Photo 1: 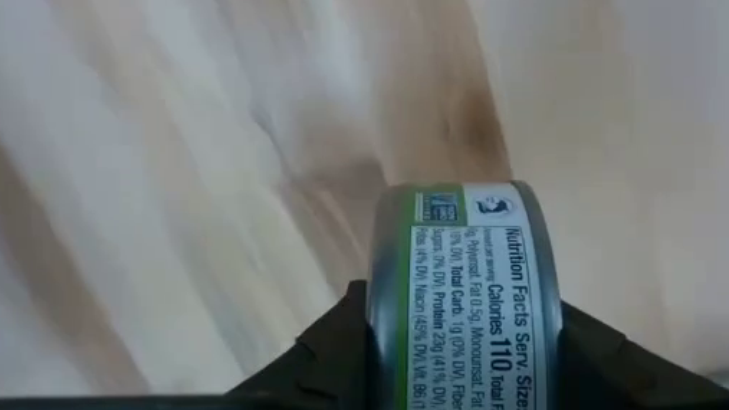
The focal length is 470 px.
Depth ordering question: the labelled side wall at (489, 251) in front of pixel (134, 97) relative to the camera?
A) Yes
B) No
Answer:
A
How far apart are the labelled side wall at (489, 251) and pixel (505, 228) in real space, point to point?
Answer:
7 millimetres
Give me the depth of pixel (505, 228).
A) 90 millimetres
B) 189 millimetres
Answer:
A
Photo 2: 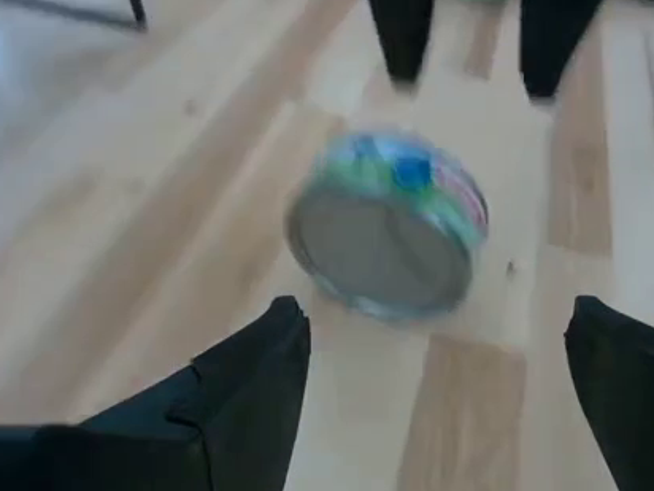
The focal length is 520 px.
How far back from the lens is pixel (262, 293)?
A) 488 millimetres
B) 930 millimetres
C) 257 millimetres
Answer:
C
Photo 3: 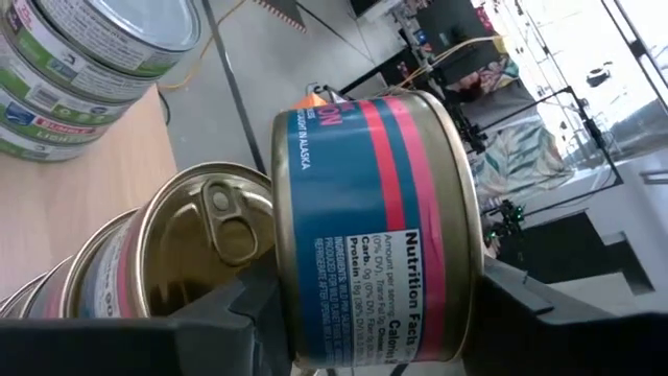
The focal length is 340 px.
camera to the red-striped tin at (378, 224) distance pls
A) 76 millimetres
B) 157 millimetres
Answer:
A
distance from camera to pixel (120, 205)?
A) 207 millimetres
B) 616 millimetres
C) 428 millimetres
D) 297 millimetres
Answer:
D
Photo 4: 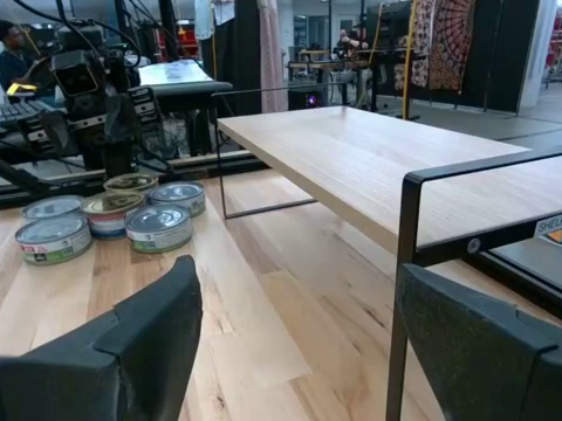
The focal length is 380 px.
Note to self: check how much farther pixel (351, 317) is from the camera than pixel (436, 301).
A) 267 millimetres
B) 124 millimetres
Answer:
A
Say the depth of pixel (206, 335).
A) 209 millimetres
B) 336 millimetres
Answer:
B
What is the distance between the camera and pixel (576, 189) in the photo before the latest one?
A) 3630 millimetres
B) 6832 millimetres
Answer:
A
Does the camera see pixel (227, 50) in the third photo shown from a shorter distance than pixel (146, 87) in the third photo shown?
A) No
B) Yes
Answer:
A
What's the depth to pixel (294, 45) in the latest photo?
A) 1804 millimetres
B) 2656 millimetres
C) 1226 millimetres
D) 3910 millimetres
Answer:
D
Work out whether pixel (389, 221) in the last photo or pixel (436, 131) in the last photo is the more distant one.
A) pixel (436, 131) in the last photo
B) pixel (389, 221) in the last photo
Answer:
A
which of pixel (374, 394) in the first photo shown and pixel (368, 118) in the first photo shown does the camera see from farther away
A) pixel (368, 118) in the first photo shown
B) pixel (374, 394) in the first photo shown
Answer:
A
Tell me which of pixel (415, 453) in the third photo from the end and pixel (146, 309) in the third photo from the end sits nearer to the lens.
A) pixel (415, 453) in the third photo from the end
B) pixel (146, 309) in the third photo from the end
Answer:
A
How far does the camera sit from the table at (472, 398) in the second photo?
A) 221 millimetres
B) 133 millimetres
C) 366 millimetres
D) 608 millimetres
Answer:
A
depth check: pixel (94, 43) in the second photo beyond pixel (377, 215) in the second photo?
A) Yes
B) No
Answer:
A
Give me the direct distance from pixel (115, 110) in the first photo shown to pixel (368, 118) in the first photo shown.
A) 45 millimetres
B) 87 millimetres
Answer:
B
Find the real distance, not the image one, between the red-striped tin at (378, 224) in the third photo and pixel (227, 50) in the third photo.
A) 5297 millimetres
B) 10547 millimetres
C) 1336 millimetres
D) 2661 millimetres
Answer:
D
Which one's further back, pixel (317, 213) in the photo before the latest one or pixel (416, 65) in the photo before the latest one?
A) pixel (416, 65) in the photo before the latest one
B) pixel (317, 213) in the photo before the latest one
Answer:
A
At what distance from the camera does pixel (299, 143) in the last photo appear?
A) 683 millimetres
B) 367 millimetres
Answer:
B
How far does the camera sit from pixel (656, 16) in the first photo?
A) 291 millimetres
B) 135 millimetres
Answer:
B
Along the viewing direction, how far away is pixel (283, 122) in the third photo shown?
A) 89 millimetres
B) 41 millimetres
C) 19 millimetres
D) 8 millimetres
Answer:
A
